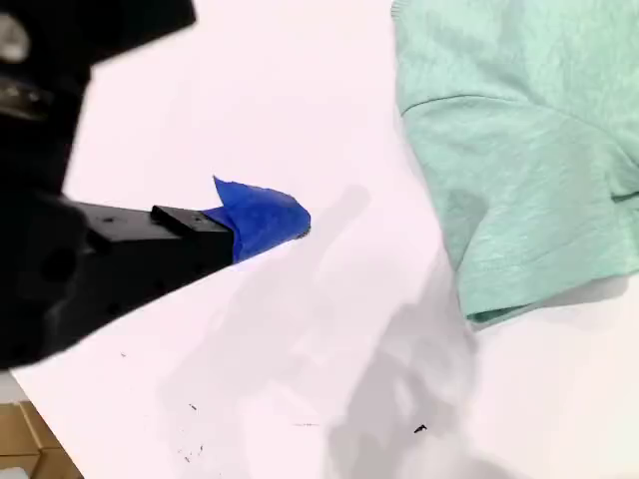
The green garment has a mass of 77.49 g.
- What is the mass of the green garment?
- The green garment has a mass of 77.49 g.
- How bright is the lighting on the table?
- The lighting is bright, leaving the white surface partly washed out with soft grey shadows.
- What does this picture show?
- A black gripper finger with a blue-covered tip is over a white surface, next to a light green garment.
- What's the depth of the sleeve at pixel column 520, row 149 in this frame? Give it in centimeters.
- 13.2 centimetres
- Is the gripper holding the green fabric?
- No, the fabric is lying apart from the gripper's blue tip.
